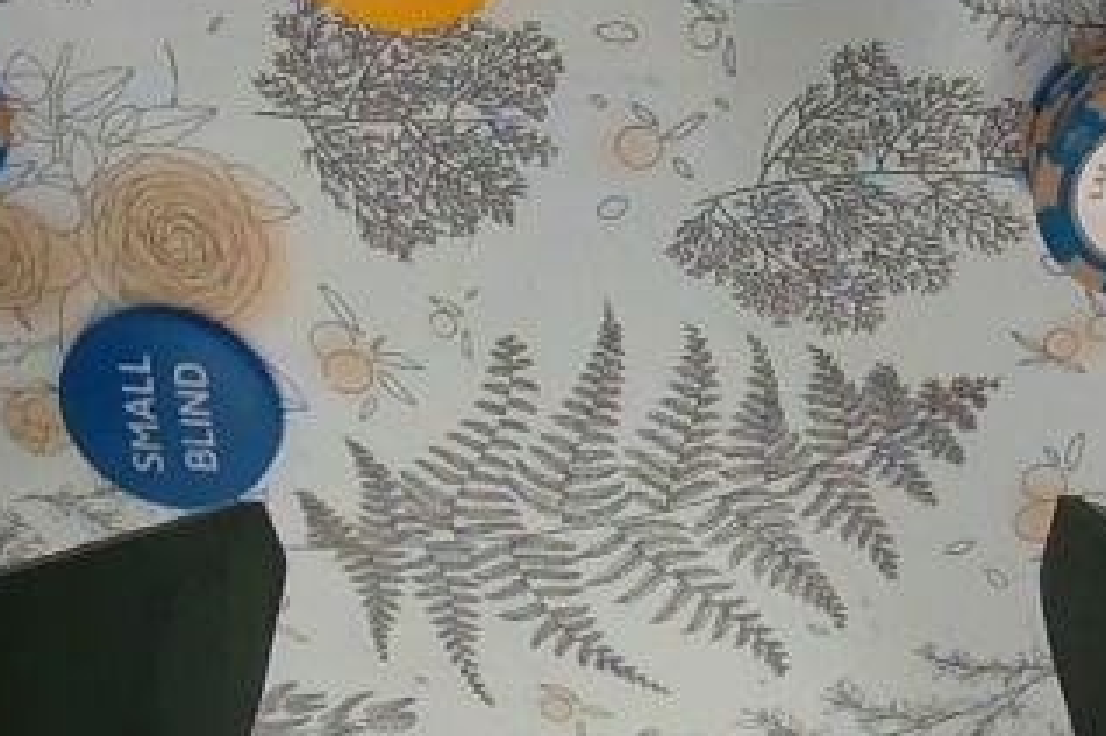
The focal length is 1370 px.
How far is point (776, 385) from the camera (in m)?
0.291
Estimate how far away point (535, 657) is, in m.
0.328
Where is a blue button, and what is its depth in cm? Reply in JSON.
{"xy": [172, 409], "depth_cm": 29.7}
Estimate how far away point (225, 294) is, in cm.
28.8
